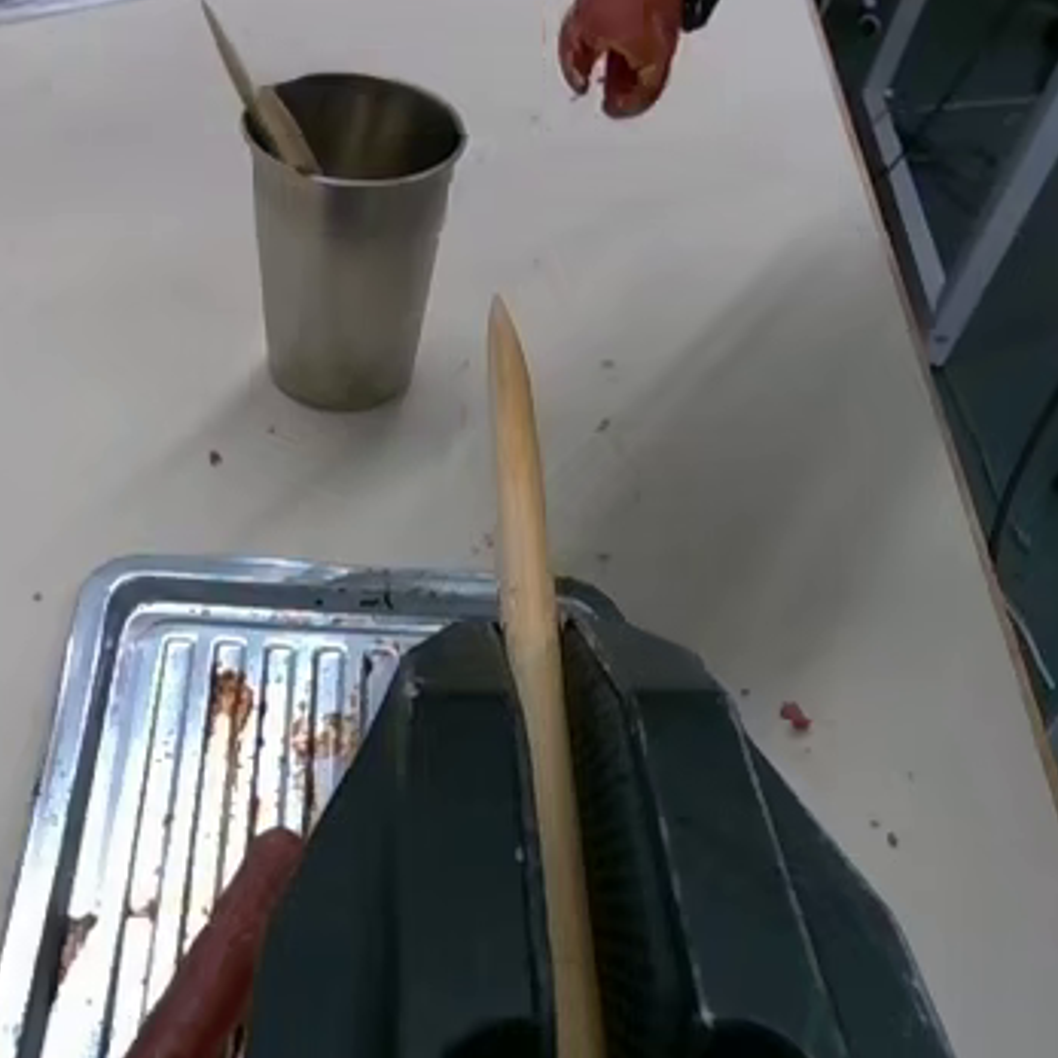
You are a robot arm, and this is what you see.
Input: Quick one: is the metal cup under 3 in wide?
Output: yes
Input: What size is the metal cup along its longest edge? A rough figure will do.
Output: about 4 in
Input: At what distance from the camera does the metal cup appear? A rough figure will do.
Output: about 13 in
